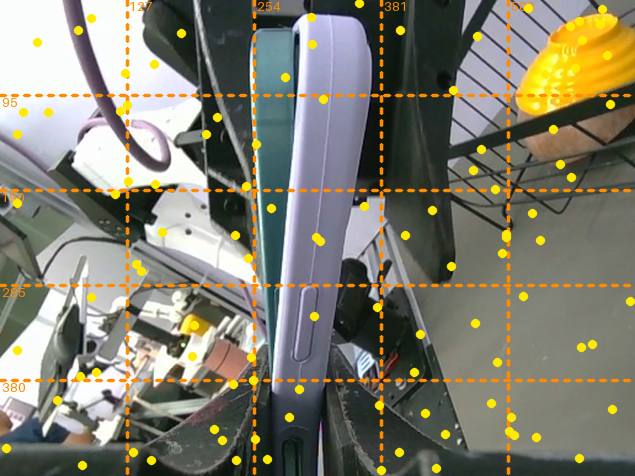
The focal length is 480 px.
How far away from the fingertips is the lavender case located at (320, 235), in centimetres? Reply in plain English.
roughly 6.4 cm

